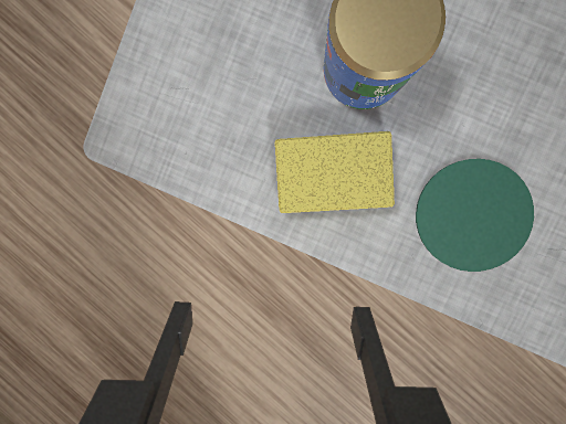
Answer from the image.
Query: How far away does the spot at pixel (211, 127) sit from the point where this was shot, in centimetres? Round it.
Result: About 37 centimetres
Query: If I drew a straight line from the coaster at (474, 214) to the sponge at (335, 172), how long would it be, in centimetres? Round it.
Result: About 14 centimetres
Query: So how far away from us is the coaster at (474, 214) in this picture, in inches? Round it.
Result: About 14 inches
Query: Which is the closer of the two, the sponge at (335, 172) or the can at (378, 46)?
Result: The can
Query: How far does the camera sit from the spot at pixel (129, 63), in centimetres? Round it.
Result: About 37 centimetres
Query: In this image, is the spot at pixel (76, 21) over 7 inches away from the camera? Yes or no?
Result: Yes
